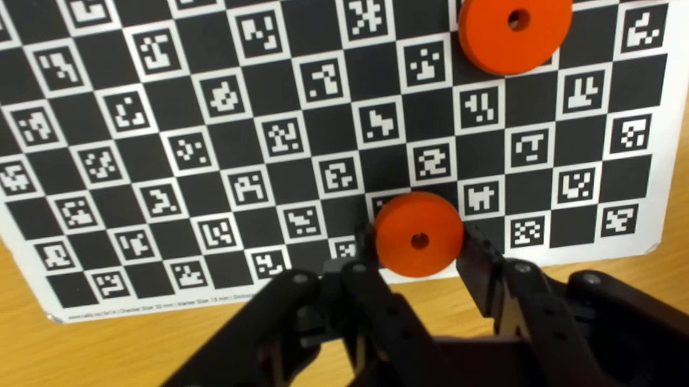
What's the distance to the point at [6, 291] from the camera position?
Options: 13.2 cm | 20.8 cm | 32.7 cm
20.8 cm
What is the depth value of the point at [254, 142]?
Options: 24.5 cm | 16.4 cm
16.4 cm
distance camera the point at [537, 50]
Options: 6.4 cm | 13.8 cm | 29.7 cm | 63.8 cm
13.8 cm
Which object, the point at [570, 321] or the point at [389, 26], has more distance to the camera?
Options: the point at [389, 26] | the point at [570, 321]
the point at [389, 26]
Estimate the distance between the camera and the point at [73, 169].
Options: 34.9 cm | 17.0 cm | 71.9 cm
17.0 cm
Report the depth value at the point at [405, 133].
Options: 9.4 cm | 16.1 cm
16.1 cm
